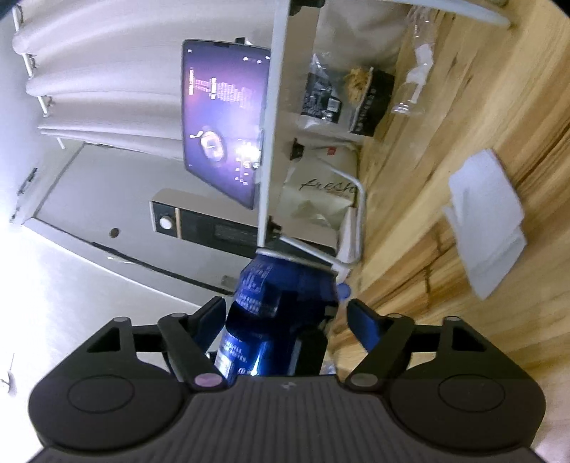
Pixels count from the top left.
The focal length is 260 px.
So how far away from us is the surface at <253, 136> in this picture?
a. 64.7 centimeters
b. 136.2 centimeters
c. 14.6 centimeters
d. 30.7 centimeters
d. 30.7 centimeters
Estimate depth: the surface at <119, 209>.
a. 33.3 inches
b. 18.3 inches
a. 33.3 inches
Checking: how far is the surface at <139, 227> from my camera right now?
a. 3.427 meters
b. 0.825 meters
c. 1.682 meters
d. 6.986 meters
b. 0.825 meters
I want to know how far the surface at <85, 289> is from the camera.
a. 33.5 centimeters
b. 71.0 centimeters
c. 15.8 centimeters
b. 71.0 centimeters
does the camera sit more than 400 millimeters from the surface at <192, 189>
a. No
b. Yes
b. Yes
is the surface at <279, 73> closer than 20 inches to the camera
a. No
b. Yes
b. Yes
